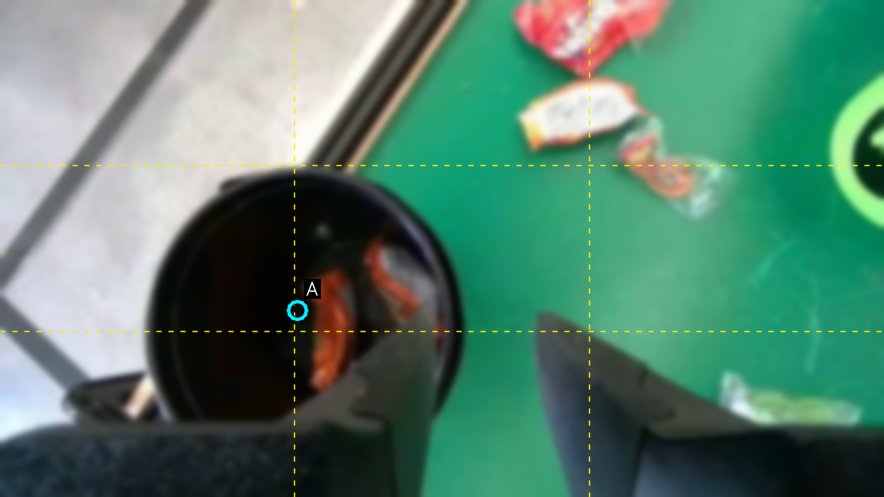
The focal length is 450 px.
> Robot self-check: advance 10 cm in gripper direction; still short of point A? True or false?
True
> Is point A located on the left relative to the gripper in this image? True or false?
True
